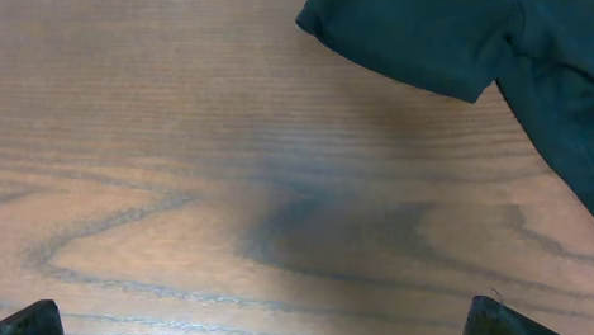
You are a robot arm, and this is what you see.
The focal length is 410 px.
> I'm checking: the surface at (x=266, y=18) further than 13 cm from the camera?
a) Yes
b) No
a
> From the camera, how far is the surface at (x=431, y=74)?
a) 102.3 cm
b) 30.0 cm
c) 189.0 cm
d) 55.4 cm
b
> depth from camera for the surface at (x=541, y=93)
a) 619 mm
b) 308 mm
b
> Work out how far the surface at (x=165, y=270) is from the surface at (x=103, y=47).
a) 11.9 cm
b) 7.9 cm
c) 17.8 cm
c
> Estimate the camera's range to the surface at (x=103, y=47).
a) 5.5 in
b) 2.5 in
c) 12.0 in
c
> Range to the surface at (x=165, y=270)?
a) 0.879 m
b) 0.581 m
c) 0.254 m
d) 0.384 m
c
